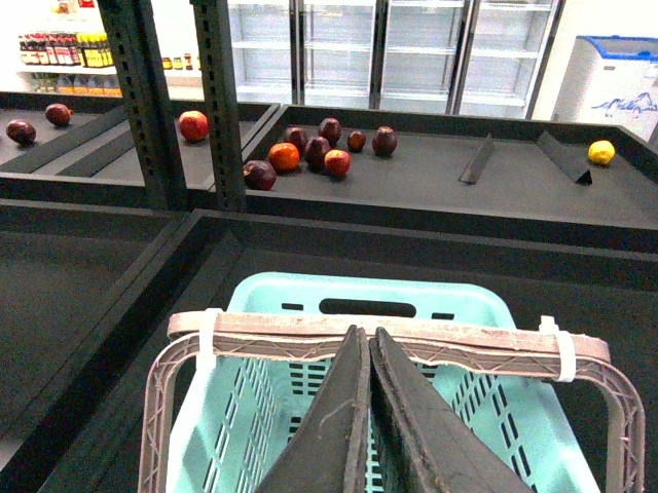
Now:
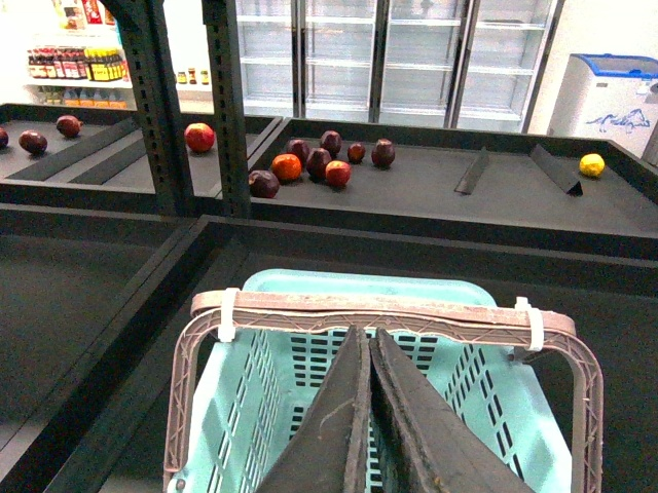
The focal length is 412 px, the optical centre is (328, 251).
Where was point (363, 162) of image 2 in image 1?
[363, 151]
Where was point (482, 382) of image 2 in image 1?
[494, 397]
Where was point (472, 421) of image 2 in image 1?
[482, 437]
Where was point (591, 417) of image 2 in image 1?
[630, 459]
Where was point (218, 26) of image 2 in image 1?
[206, 6]
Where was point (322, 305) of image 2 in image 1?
[317, 329]
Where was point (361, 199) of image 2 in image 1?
[362, 190]
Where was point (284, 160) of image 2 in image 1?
[281, 150]
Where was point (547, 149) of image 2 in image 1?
[555, 136]
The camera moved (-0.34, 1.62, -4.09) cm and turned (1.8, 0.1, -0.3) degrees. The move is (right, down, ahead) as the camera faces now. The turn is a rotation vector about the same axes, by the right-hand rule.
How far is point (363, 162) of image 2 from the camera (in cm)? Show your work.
In image 1: (363, 151)
Lens distortion: small
With the camera's turn undone = (363, 151) rotated by (-1.8, -0.1, 0.3) degrees = (363, 165)
Disparity in y = 165 - 162 = 3 px, too small to triangulate
Depth by eye: about 140.1 cm
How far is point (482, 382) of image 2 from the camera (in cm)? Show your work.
In image 1: (494, 397)
Lens distortion: small
With the camera's turn undone = (494, 397) rotated by (-1.8, -0.1, 0.3) degrees = (494, 413)
Disparity in y = 413 - 382 = 31 px
Pixels from centre = 413 - 251 = 162 px
Depth = (focal length * move down - pixels from centre * move ahead) / disparity = (412 * 1.62 - 162 * (-4.09)) / 31 = (667.44 - (-662.58)) / 31 = 1330.02 / 31 = 42.9 cm
